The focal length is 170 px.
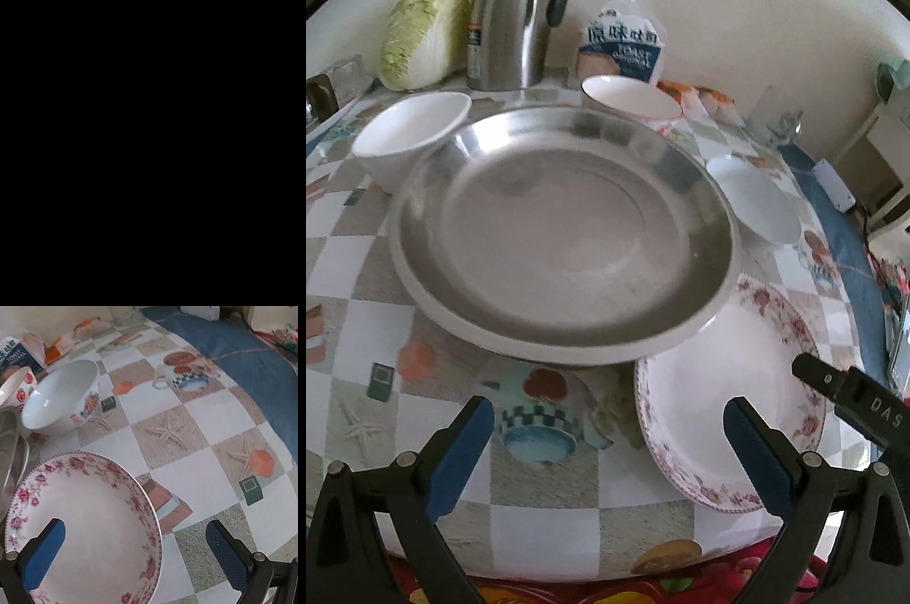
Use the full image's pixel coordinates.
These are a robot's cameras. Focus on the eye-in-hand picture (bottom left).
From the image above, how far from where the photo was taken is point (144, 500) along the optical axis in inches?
4.86

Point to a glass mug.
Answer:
[125,306]

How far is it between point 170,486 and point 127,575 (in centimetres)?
9.0

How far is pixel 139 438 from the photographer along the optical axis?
0.181 m

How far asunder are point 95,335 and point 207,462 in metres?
0.427

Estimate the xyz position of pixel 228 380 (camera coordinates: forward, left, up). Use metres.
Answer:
(0.197, -0.109, 0.102)

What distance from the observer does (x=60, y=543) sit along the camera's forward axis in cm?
8.6

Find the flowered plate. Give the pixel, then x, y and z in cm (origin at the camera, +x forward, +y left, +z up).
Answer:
(86, 524), at (14.6, 6.0, -6.7)

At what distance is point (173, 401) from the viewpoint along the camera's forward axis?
0.196 m

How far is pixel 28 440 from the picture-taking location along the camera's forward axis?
223 mm

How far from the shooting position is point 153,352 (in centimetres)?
25.3

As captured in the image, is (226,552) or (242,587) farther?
(226,552)

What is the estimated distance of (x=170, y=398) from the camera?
0.653ft

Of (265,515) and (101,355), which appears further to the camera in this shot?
(101,355)

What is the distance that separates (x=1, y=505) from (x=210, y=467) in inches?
8.24

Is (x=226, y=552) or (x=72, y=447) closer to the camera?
(x=226, y=552)

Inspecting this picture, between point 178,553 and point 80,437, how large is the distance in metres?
0.172

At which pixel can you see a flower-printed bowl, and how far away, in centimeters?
(61, 397), 20.7 centimeters

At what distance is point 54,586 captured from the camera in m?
0.117

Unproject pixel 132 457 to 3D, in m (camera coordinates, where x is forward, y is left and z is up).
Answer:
(0.173, 0.017, -0.003)
